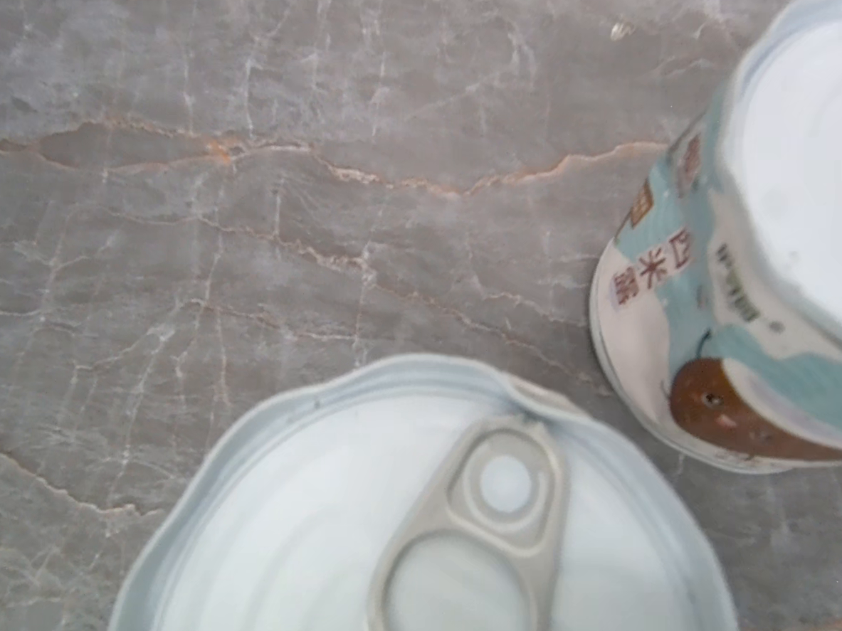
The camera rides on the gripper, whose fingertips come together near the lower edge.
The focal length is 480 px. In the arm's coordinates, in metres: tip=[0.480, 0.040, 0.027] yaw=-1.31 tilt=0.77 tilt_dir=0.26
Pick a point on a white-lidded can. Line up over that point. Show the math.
White-lidded can: pixel (832, 307)
Spot straight below the gripper: (405, 628)
Offset right in the picture ~ 0.063 m
Offset up in the picture ~ 0.046 m
Picture right, in the arm's axes = (cos(yaw), sin(yaw)) = (cos(-1.31), sin(-1.31)) = (0.258, -0.966)
Picture up, in the arm's axes = (-sin(yaw), cos(yaw)) = (0.966, 0.258)
Move = offset right * picture right + offset up * picture up = 0.063 * (0.258, -0.966) + 0.046 * (0.966, 0.258) = (0.061, -0.049) m
Goal = tip + move = (0.480, 0.040) + (0.061, -0.049) = (0.541, -0.009) m
Distance to move = sqrt(0.061**2 + (-0.049)**2) = 0.078 m
Lined up before moving (within 0.02 m)? 0.078 >= 0.02, so no
